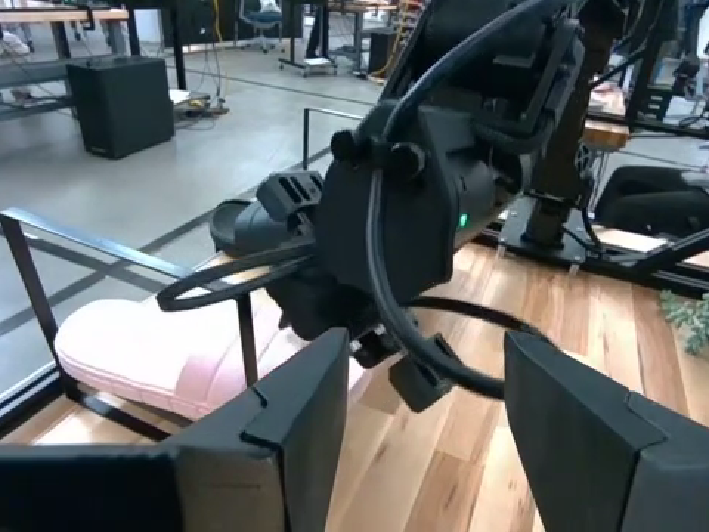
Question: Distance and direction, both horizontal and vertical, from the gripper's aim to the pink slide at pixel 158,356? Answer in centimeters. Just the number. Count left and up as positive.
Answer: 19.4, -13.8

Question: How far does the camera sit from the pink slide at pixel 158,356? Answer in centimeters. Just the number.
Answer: 37.8

